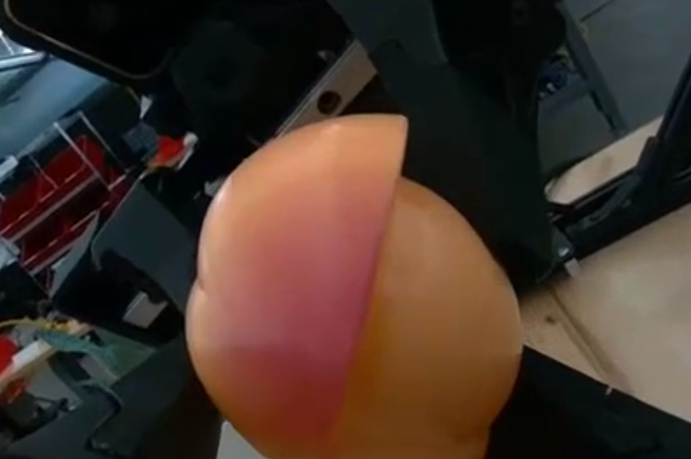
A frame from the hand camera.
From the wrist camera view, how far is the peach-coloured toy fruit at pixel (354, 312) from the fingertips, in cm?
I'd put it at 3.9 centimetres.
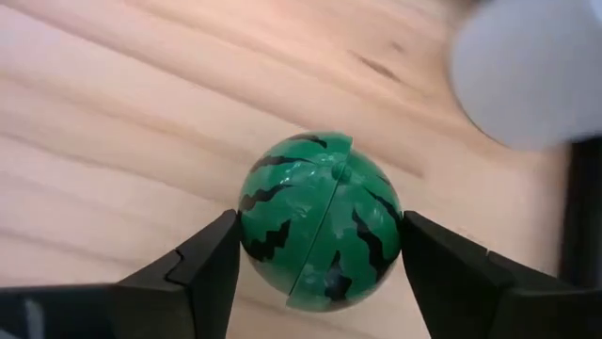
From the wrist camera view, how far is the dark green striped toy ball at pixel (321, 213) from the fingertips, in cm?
I'd put it at 2.0 centimetres.
